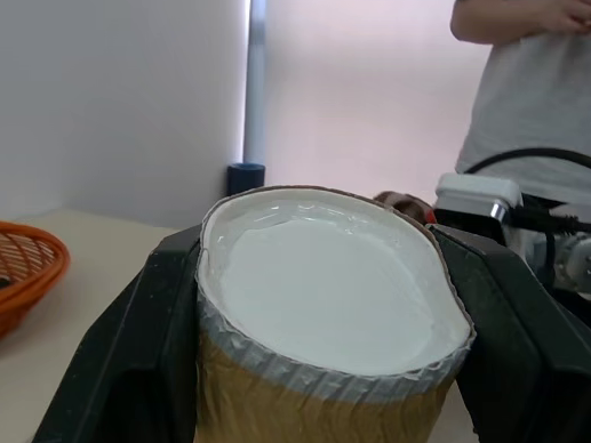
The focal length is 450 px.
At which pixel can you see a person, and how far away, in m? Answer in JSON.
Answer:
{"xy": [556, 62], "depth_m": 0.886}

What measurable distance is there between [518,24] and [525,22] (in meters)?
0.013

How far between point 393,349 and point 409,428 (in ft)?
0.042

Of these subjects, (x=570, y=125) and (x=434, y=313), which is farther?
(x=570, y=125)

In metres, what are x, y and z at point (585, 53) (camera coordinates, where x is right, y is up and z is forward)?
(0.557, 0.325, 0.866)

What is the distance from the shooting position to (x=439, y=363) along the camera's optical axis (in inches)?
2.71

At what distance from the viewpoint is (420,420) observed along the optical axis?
7.2 cm

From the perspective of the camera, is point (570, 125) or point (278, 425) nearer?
point (278, 425)

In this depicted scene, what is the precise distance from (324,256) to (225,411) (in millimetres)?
35

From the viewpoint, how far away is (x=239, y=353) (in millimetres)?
68

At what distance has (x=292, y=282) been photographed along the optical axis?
0.083 m

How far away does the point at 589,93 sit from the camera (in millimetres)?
883

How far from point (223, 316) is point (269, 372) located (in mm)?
11

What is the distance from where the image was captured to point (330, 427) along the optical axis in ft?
0.220

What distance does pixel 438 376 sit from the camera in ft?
0.227

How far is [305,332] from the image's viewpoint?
71mm

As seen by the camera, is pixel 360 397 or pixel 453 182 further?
pixel 453 182

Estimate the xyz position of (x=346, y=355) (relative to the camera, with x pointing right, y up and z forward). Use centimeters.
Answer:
(0.8, -2.0, 6.8)
